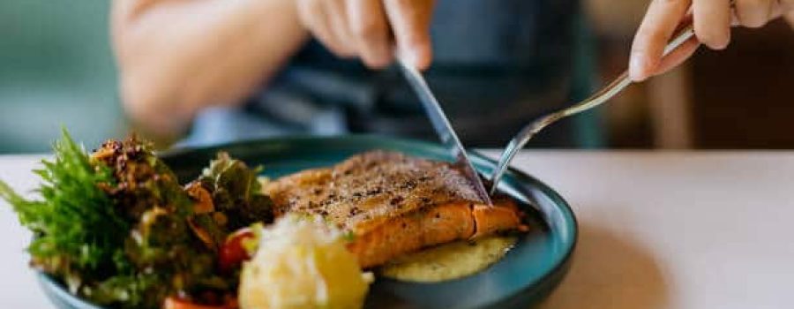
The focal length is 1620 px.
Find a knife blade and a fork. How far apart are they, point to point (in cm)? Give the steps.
Knife blade: pixel (442, 125), depth ≈ 86.7 cm
Fork: pixel (575, 109), depth ≈ 79.5 cm
Difference across the image ≈ 6.4 cm
Depth difference = 86.7 − 79.5 = 7.2 cm
Total distance = √(difference across the image² + depth difference²) = √(6.4² + 7.2²) = 9.6 cm
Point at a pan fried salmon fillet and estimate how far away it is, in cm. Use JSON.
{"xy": [393, 204], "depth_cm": 76.6}
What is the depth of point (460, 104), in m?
1.095
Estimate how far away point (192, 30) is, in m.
1.110
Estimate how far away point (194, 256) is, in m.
0.695
